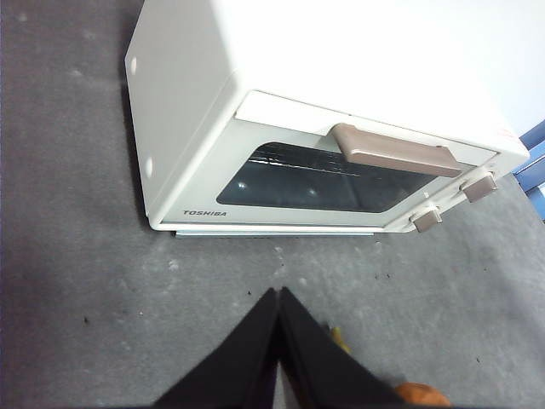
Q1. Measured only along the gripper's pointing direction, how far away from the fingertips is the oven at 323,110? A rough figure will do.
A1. 15 cm from the fingertips.

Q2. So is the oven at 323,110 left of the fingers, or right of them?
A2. The oven at 323,110? right.

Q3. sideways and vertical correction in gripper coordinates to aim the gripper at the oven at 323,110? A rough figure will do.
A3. Move 3 cm right and 4 cm up.

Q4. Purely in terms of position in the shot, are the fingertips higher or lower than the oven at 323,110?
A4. The fingertips are lower in the shot.

